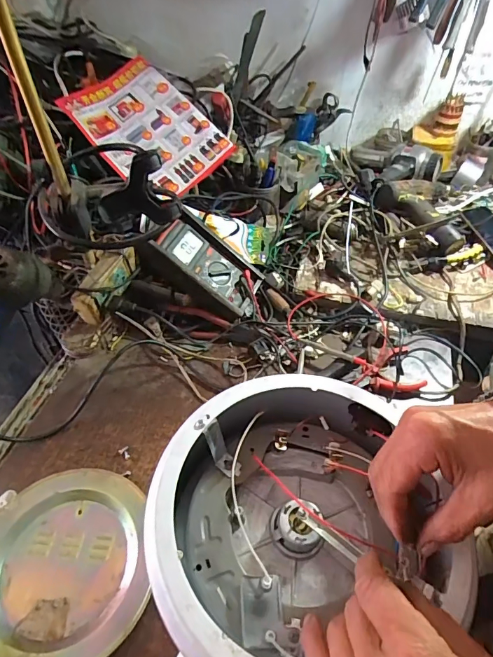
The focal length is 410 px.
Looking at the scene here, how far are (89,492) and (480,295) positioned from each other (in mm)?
691

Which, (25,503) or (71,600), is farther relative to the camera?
(25,503)

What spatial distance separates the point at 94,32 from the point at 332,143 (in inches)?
23.56

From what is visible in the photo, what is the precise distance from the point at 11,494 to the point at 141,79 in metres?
0.754

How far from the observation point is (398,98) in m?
0.947

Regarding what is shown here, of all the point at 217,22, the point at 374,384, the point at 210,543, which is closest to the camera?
the point at 210,543

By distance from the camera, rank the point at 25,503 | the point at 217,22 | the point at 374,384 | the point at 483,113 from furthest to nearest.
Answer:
the point at 217,22 → the point at 483,113 → the point at 374,384 → the point at 25,503

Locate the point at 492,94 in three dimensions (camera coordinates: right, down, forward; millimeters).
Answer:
(544, -518, 900)

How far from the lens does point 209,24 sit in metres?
1.051

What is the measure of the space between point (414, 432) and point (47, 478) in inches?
17.46

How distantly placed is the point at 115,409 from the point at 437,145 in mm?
873

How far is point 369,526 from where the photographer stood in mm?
374

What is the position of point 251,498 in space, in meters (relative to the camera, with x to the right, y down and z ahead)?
(0.005, 0.161, 0.387)

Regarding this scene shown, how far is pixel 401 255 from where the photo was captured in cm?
77.7

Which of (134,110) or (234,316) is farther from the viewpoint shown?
(134,110)

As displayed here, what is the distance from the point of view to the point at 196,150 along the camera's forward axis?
30.51 inches

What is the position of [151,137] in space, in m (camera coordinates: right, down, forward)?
(-0.181, -0.363, 0.775)

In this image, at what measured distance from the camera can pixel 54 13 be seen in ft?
3.239

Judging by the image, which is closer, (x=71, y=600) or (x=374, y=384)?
(x=71, y=600)

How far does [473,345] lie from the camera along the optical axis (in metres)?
0.685

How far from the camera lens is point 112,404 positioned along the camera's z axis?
589 millimetres

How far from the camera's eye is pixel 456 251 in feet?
2.443

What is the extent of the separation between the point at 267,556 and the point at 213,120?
888 mm
